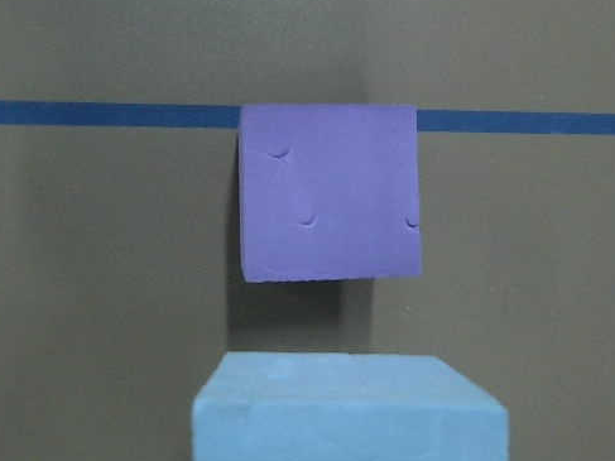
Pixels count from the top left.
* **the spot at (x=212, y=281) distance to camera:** 25 cm
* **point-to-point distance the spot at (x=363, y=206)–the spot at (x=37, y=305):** 14 cm
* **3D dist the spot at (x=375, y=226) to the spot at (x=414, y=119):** 4 cm
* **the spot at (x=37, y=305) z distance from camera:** 24 cm
